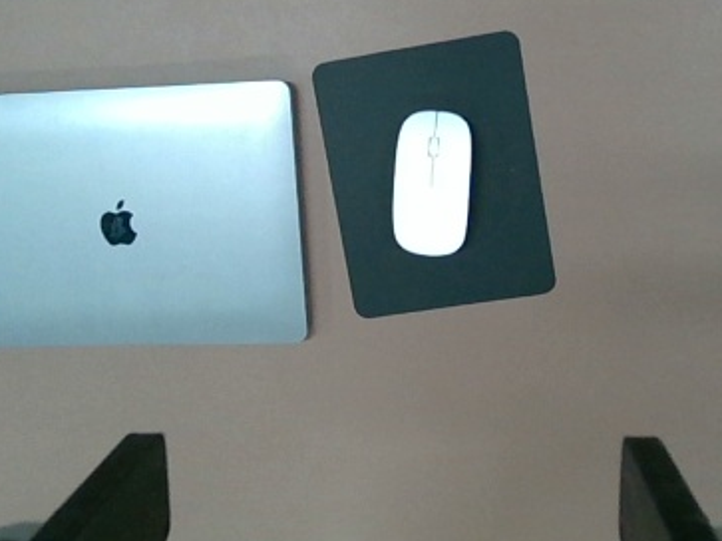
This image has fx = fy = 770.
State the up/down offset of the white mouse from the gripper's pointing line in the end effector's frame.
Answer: Seen from the wrist camera, the white mouse sits off the gripper axis vertically, at 2.2 inches up.
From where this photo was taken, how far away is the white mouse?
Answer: Looking through the camera, the white mouse is about 23.1 inches away.
